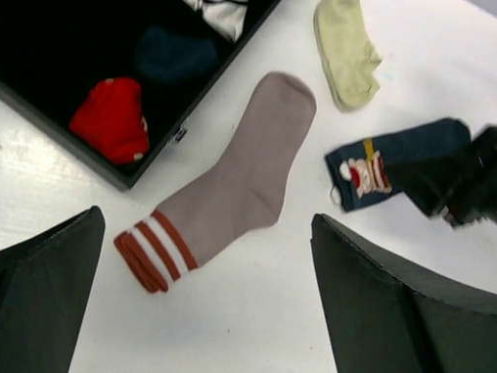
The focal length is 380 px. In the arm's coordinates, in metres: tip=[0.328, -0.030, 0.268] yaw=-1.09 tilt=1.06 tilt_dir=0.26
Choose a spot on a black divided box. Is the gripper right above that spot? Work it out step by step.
Black divided box: pixel (43, 18)
Where the gripper would land: (124, 224)
Error right in the image ≈ -0.085 m
Error up in the image ≈ 0.175 m
Image right, in the arm's axes = (cos(yaw), sin(yaw)) = (cos(-1.09), sin(-1.09)) = (0.462, -0.887)
Image up, in the arm's axes = (-sin(yaw), cos(yaw)) = (0.887, 0.462)
Move = error right * image right + error up * image up = -0.085 * (0.462, -0.887) + 0.175 * (0.887, 0.462) = (0.116, 0.156) m
Goal = tip + move = (0.328, -0.030) + (0.116, 0.156) = (0.444, 0.126) m
Distance to move = sqrt(0.116^2 + 0.156^2) = 0.194 m
Lined up (within 0.02 m)? 0.194 >= 0.02, so no
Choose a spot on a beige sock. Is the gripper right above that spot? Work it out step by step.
Beige sock: pixel (350, 59)
Where the gripper would land: (124, 224)
Error right in the image ≈ 0.267 m
Error up in the image ≈ 0.213 m
Image right, in the arm's axes = (cos(yaw), sin(yaw)) = (cos(-1.09), sin(-1.09)) = (0.462, -0.887)
Image up, in the arm's axes = (-sin(yaw), cos(yaw)) = (0.887, 0.462)
Move = error right * image right + error up * image up = 0.267 * (0.462, -0.887) + 0.213 * (0.887, 0.462) = (0.312, -0.138) m
Goal = tip + move = (0.328, -0.030) + (0.312, -0.138) = (0.640, -0.168) m
Distance to move = sqrt(0.312^2 + (-0.138)^2) = 0.341 m
Lined up (within 0.02 m)? 0.341 >= 0.02, so no
